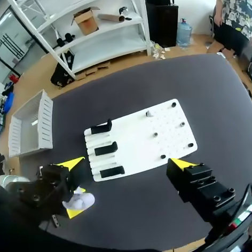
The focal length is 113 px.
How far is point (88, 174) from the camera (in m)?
0.291
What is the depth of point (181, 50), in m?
1.305
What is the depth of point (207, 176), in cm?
6.3
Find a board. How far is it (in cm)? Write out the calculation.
Pixel: (147, 135)
Edges: (129, 114), (148, 170)
Apparent size = √((148 − 129)² + (170 − 114)²) = 59 px
True size ≈ 16.1 cm
Distance = focal length × true size ÷ apparent size = 113 × 16.1 ÷ 59 = 30.8 cm
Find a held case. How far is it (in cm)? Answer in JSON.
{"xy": [82, 199], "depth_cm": 11.7}
